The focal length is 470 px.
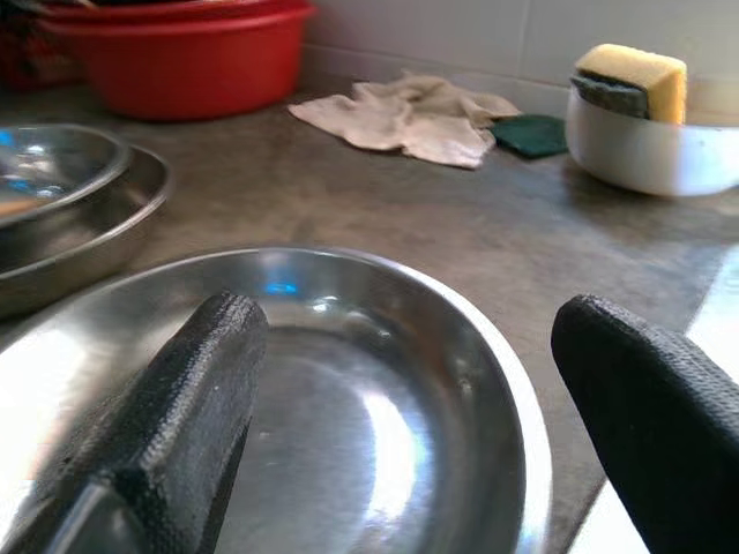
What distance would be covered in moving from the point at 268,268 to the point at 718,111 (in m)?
0.380

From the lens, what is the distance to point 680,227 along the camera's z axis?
0.299 m

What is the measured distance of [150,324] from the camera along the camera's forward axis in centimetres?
19.4

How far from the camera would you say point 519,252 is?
0.911 ft

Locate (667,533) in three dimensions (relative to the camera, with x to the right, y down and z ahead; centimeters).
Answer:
(4.3, 3.8, 6.8)

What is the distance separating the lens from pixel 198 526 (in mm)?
61

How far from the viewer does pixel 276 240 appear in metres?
0.286

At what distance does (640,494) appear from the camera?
73mm

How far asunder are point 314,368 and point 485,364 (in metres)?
0.071

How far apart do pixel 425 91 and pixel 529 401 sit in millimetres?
443

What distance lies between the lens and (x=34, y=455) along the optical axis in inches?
5.84

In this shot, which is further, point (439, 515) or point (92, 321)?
point (92, 321)

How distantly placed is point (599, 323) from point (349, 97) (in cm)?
50.5

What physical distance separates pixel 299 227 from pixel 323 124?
0.203 m

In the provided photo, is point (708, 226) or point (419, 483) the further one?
point (708, 226)

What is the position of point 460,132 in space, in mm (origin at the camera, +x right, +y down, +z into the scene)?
(81, -128, 432)

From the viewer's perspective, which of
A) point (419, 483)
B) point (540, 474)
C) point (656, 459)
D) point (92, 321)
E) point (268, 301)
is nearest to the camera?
point (656, 459)

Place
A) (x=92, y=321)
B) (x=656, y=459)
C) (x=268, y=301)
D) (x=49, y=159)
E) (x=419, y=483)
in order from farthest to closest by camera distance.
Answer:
(x=49, y=159) > (x=268, y=301) > (x=92, y=321) > (x=419, y=483) > (x=656, y=459)

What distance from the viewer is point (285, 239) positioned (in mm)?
288

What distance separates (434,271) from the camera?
0.260 m

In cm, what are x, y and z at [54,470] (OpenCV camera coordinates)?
(-10.1, 6.3, 14.8)

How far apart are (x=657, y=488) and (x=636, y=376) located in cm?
1.6
